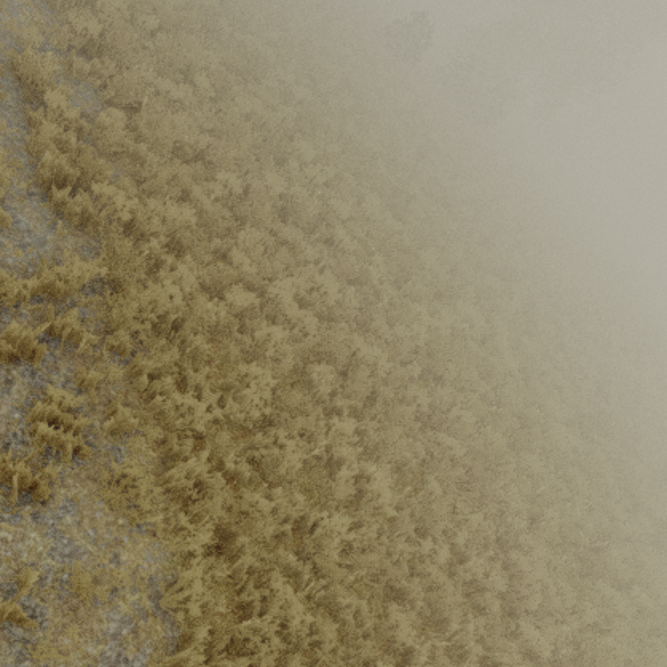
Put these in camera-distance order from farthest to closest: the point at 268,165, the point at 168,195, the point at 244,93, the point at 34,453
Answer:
the point at 244,93, the point at 268,165, the point at 168,195, the point at 34,453

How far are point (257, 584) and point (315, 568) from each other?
869mm

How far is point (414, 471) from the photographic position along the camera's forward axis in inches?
338

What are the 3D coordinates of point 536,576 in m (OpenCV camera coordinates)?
(3.06, 3.73, 7.71)

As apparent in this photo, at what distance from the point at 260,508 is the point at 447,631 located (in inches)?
122

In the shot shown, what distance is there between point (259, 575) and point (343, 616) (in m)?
1.19

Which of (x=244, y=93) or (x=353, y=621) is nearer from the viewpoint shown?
(x=353, y=621)

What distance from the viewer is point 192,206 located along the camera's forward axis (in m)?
8.52

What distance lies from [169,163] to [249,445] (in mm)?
5266

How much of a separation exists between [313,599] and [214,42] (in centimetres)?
1369

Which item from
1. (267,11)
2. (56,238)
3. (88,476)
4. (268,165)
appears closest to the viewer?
(88,476)

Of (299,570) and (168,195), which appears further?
(168,195)

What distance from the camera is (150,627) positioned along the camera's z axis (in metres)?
4.12

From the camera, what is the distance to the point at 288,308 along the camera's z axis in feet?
26.7

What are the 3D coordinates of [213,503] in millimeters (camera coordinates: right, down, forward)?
(-1306, 1838, 5216)

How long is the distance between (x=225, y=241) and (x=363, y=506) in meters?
4.82

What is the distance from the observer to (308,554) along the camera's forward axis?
18.9 feet

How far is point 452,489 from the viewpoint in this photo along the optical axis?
800cm

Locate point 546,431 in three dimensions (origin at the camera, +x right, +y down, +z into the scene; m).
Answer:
(5.13, 2.47, 12.86)

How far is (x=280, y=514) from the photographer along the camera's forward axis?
5694mm

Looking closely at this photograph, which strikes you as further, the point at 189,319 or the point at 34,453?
the point at 189,319

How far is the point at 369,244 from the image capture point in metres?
12.2

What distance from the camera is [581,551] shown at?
9.67m
